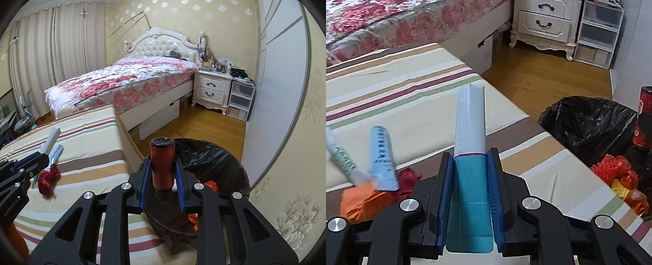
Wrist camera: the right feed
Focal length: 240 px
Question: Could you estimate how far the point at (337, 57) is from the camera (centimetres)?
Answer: 50.1 centimetres

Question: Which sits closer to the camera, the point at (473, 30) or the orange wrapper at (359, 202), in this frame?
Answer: the orange wrapper at (359, 202)

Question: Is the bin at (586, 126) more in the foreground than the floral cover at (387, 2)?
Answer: yep

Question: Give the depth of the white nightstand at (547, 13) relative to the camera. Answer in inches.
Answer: 62.8 inches

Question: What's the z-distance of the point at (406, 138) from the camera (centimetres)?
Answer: 24.9 centimetres

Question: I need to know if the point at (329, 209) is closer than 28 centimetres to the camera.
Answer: yep

